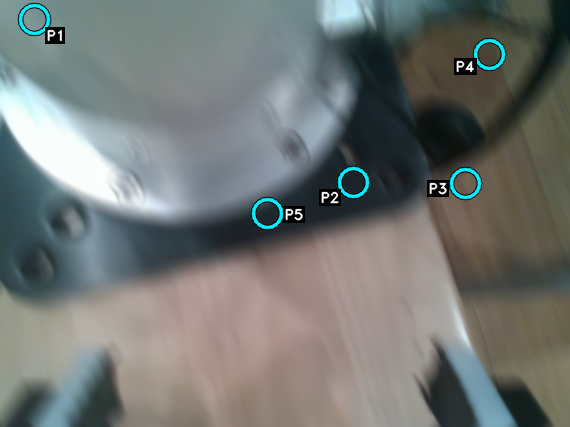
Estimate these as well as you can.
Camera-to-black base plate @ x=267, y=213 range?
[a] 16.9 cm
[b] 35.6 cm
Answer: a
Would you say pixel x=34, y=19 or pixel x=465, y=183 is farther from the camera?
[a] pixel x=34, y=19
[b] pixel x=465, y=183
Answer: b
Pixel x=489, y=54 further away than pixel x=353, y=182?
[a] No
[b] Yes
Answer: b
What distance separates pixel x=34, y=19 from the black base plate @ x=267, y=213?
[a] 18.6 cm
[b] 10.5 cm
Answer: b
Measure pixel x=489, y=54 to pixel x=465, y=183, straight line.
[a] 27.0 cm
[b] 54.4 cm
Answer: a
